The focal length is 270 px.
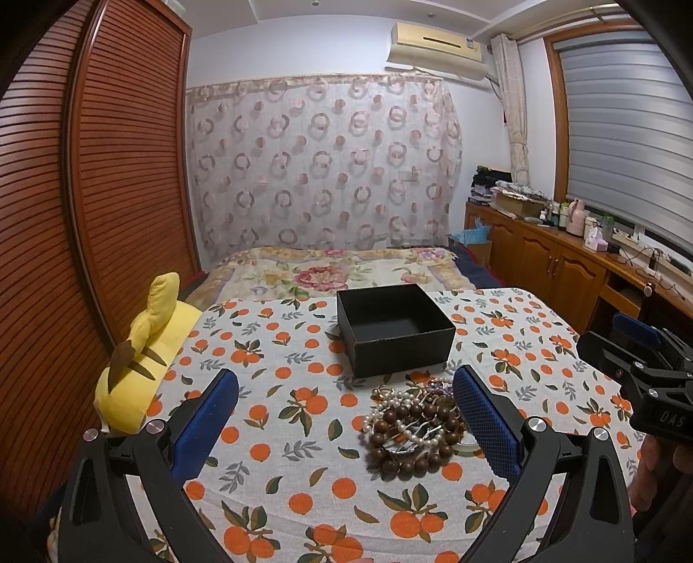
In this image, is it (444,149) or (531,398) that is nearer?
(531,398)

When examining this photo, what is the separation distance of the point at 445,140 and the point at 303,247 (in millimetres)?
1558

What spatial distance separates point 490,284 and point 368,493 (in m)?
1.205

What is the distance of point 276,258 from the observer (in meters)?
1.434

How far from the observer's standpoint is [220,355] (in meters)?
0.343

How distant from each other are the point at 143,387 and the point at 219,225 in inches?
77.29

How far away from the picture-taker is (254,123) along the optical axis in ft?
5.610

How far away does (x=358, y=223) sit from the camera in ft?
7.189

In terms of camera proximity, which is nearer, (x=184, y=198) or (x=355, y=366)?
(x=355, y=366)

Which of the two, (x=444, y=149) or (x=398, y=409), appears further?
(x=444, y=149)

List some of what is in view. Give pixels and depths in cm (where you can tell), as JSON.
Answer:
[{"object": "orange-print cloth", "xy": [277, 433], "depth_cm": 24.0}, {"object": "black box", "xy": [395, 331]}, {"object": "yellow plush toy", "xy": [141, 360], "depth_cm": 42.8}]

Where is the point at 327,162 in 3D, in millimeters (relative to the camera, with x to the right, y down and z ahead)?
(-149, -1055, 1942)

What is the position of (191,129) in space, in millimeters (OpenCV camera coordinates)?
(-1290, -1378, 1629)

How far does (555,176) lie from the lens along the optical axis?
1.428 metres

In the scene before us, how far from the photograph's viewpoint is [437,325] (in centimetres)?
34.7

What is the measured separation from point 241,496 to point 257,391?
0.444 feet

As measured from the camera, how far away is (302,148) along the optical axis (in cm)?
186.3

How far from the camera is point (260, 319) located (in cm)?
42.8
